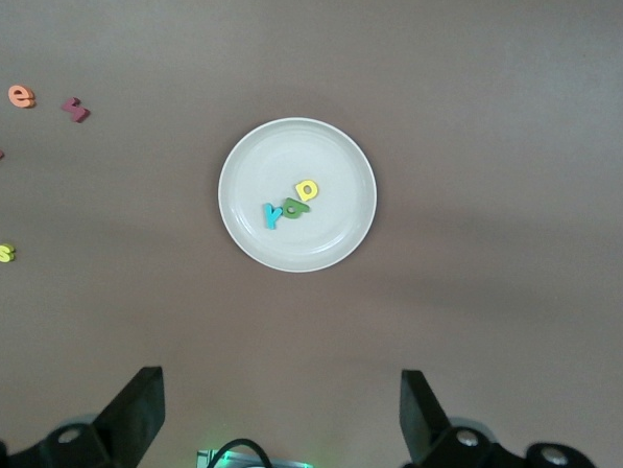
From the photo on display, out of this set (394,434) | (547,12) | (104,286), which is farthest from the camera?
(394,434)

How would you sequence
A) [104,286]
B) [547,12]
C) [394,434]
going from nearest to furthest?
[547,12] < [104,286] < [394,434]

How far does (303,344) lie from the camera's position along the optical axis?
59.8 centimetres

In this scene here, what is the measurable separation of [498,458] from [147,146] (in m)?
0.515

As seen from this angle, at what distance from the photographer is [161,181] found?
0.529 metres

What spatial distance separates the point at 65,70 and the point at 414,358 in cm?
60.7

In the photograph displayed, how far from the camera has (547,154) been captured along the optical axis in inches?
19.89

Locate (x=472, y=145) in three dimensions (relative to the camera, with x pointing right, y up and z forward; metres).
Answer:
(0.202, 0.111, 0.504)

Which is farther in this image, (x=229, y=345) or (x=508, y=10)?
(x=229, y=345)

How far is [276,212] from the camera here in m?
0.529

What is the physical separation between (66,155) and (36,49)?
127 millimetres

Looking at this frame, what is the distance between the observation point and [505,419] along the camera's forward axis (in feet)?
2.063

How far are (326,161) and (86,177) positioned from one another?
12.46 inches

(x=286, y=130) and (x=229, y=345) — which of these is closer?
(x=286, y=130)

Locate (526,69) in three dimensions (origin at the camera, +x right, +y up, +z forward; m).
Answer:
(0.257, 0.196, 0.476)

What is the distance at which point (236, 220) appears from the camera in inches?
20.82

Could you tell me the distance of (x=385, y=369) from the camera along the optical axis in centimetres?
60.7

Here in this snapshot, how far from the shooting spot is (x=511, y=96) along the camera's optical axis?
0.485 meters

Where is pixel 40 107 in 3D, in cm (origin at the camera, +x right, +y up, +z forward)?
(-34.1, 16.0, 50.3)

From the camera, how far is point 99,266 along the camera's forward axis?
22.41 inches

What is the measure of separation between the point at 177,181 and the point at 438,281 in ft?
1.243

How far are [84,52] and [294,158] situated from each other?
0.928 ft

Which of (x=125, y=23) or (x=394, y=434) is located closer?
(x=125, y=23)
